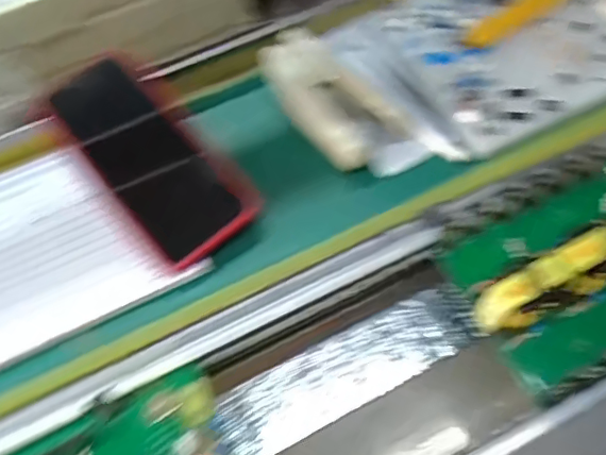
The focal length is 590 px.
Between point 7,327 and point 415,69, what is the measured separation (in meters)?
0.339

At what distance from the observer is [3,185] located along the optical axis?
40.7cm

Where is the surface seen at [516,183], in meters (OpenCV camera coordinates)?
(0.145, -0.030, 0.400)

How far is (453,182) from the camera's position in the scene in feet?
1.345

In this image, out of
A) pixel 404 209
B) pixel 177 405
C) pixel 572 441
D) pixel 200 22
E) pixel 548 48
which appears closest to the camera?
pixel 572 441

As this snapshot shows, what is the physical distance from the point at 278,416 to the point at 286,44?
28.5cm

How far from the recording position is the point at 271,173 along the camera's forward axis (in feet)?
1.371

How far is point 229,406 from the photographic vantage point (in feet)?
1.506

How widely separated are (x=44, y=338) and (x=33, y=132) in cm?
14.2

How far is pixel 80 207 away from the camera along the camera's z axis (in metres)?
0.401

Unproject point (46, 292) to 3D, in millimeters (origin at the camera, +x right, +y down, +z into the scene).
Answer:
(-165, 42, 387)

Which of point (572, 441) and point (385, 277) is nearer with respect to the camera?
point (572, 441)

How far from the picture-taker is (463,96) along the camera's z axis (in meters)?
0.434

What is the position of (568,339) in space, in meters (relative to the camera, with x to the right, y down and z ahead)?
(0.169, 0.072, 0.374)

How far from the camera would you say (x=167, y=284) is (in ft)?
1.264

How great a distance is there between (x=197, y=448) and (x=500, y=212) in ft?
0.807

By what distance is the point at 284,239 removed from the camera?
0.408 m

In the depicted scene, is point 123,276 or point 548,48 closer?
point 123,276

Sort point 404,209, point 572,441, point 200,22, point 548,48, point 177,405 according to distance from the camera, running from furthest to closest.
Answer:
1. point 200,22
2. point 548,48
3. point 404,209
4. point 177,405
5. point 572,441

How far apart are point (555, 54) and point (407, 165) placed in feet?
0.480

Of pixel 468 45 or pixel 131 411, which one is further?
pixel 468 45

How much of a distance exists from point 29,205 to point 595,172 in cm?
38.8

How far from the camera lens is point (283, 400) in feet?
1.533
